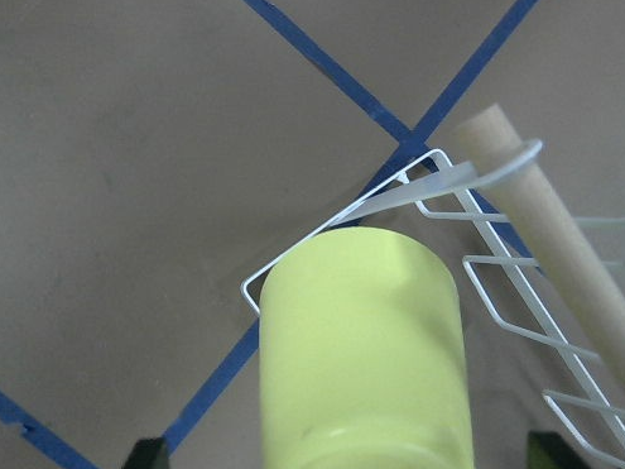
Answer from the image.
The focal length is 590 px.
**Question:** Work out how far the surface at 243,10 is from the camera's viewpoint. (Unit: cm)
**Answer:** 31.2

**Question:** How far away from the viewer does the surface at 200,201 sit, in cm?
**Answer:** 30.1

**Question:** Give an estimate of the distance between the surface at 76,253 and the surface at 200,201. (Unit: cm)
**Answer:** 6.6

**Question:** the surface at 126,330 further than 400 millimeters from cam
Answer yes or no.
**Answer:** no

